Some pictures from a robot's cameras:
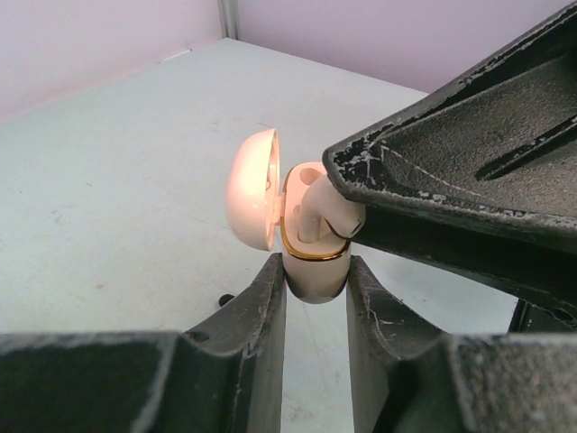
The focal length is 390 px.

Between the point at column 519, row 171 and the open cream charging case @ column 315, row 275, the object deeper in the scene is the open cream charging case @ column 315, row 275.
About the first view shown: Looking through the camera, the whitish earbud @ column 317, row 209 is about 11.1 cm away.
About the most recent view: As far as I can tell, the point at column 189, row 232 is 41.3 cm from the camera.
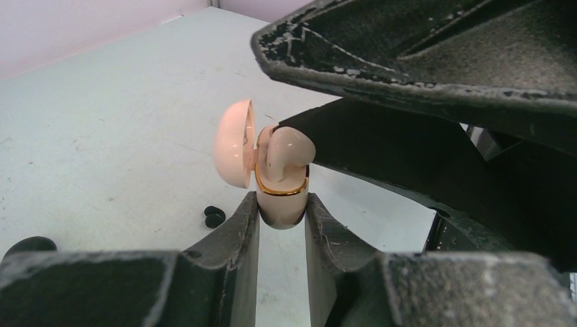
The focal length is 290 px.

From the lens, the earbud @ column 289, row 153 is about 11.3 cm away.
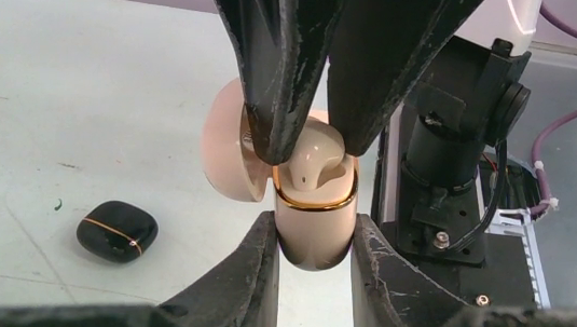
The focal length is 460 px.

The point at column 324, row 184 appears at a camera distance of 11.9 cm.
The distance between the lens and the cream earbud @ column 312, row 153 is 11.8 cm.
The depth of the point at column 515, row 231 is 37.8 cm.
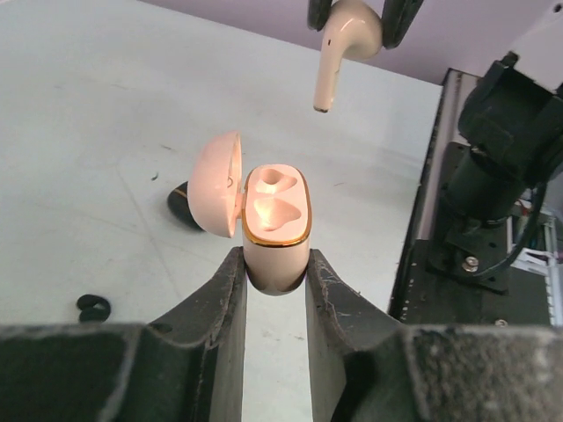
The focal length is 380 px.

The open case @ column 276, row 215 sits 12.5 cm from the camera.
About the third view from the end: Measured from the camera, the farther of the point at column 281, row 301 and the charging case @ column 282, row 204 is the point at column 281, row 301.
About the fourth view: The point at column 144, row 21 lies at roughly 62.2 cm from the camera.
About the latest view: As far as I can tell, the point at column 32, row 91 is 46.3 cm from the camera.
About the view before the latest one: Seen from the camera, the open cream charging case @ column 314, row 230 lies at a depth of 11.8 cm.
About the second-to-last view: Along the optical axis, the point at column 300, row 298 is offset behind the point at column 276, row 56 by 24.6 cm.
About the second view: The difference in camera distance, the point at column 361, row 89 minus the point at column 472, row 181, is -2.8 cm.
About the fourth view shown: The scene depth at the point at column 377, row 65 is 63.8 cm.
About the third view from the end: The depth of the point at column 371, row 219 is 33.2 cm.
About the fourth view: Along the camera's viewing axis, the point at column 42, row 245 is 31.8 cm out.
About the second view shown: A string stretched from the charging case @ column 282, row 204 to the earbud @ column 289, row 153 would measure 2.1 cm.
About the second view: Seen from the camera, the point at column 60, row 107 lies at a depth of 45.5 cm.
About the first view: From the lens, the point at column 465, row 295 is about 33.9 cm away.
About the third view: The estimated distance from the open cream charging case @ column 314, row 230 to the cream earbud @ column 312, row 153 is 1.9 cm.
